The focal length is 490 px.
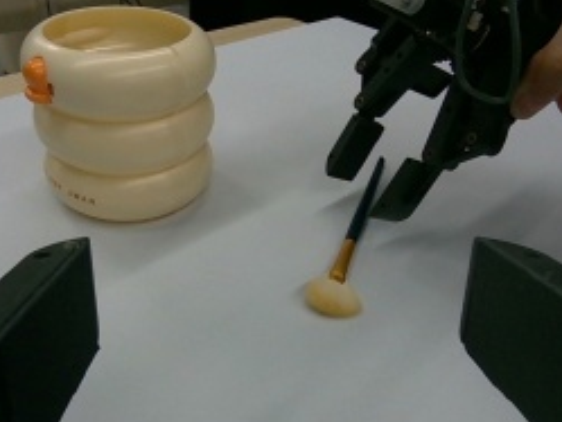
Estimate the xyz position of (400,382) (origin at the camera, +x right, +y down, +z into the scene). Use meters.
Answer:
(0.053, 0.077, 0.220)

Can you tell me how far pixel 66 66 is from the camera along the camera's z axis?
226 millimetres

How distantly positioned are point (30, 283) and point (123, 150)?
18.2cm

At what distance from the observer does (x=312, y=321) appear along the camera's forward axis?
0.794 feet

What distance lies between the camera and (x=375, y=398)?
212mm

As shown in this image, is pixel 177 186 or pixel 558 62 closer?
pixel 558 62

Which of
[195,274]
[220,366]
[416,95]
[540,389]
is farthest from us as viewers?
[416,95]

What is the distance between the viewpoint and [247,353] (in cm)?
22.1

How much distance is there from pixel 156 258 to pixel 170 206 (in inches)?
1.36

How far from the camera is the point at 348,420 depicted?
0.201 metres

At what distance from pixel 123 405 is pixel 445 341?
153 millimetres

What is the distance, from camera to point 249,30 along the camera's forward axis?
2.118ft

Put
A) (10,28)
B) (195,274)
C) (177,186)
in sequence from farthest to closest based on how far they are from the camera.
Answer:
1. (10,28)
2. (177,186)
3. (195,274)

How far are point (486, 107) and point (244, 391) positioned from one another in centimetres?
16.8

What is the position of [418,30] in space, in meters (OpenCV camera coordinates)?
(0.068, -0.091, 0.256)

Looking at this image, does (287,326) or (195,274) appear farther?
(195,274)

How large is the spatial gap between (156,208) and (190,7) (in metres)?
1.328

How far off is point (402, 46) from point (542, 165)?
185 mm

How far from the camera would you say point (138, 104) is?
0.236 metres

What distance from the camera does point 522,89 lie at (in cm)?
23.7

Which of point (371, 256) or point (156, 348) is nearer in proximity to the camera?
point (156, 348)

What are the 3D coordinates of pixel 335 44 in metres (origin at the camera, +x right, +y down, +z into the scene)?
(0.061, -0.193, 0.581)

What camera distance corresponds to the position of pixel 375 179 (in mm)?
344
